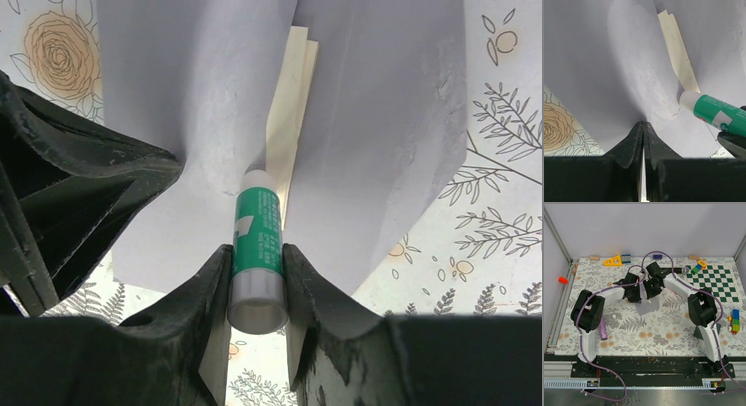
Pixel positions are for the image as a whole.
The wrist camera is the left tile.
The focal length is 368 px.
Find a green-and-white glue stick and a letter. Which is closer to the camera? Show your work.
Green-and-white glue stick: pixel (258, 228), depth ≈ 13.7 cm
Letter: pixel (291, 111), depth ≈ 16.2 cm
Comparison: 13.7 < 16.2
Answer: green-and-white glue stick
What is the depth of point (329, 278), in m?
0.194
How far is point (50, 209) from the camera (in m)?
0.118
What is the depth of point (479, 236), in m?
0.168
